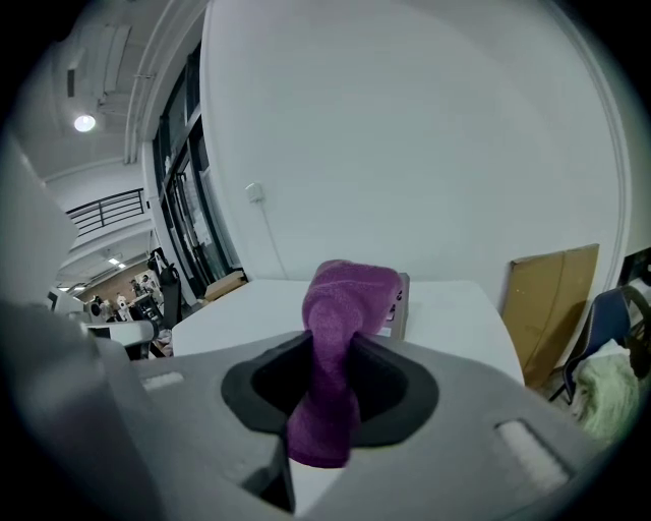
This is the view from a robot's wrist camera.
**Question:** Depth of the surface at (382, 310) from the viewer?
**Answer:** ~10.5 centimetres

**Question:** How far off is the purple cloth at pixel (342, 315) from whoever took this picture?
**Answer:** ~9.8 centimetres

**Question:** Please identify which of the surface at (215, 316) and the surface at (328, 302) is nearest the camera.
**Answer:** The surface at (328, 302)

